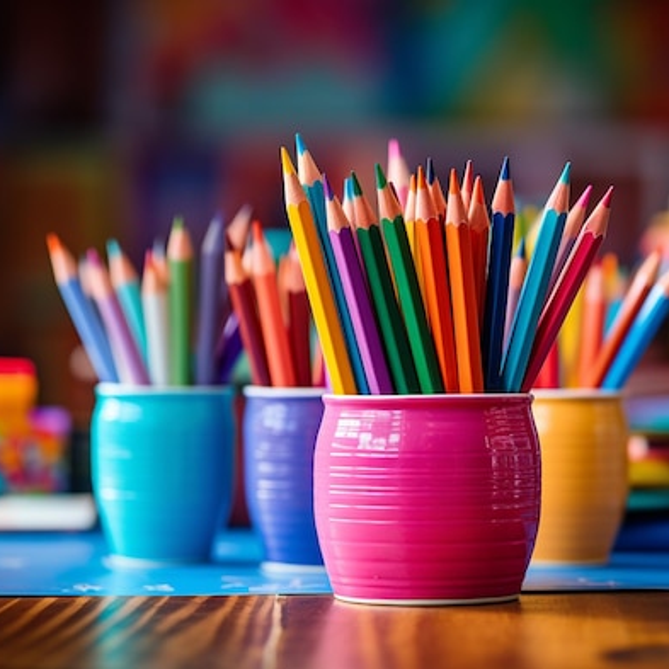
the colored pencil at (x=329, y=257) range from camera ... 87.5 cm
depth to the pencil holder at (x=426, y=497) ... 84.6 cm
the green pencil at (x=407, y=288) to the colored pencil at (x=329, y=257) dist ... 3.4 cm
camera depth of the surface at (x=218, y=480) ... 101.3 cm
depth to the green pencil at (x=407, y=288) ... 85.9 cm
